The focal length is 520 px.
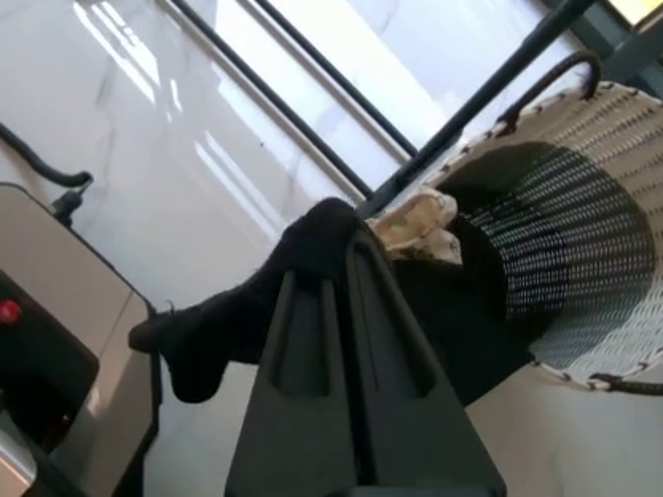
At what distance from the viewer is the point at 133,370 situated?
613mm

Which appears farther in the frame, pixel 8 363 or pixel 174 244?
pixel 174 244

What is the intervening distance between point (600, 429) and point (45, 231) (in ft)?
3.256

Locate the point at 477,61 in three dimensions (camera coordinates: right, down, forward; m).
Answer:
(0.299, -0.389, 1.097)

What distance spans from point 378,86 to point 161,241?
51.6 cm

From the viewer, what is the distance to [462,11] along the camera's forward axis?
3.654 feet

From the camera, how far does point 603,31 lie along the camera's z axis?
1.143 meters

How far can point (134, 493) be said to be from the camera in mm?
599

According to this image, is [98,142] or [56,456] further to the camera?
[98,142]

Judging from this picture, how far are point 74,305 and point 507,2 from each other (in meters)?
1.087

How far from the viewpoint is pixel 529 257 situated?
3.006 feet

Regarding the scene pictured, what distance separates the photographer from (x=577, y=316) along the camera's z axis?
835mm

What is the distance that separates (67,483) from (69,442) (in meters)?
0.196

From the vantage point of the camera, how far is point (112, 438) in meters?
0.587

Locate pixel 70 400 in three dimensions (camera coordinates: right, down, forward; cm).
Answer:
(-30.7, 18.0, 57.8)

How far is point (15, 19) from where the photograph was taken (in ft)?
2.888

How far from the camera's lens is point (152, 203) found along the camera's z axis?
862 mm

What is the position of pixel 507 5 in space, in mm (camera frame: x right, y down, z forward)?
(383, -534, 1164)

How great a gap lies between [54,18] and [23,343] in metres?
0.642

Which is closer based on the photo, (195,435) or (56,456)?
(56,456)

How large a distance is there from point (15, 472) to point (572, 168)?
30.40 inches
